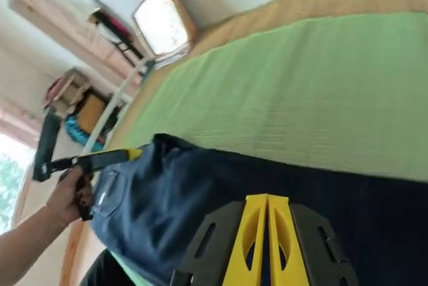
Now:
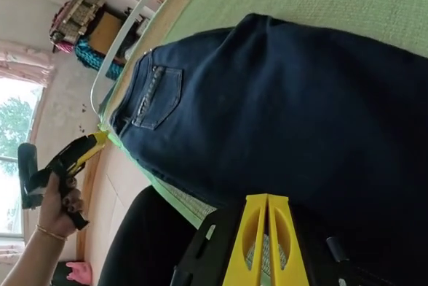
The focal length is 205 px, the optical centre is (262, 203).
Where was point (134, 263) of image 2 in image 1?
out of view
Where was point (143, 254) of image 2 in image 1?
out of view
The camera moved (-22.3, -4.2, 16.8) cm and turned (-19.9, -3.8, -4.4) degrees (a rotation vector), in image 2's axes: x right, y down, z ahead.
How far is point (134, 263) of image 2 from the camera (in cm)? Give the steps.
Same point in image 1: out of view, so can't triangulate
Depth by eye ≈ 32.8 cm
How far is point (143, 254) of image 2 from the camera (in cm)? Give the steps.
Same point in image 1: out of view, so can't triangulate
Depth by eye ≈ 33.7 cm
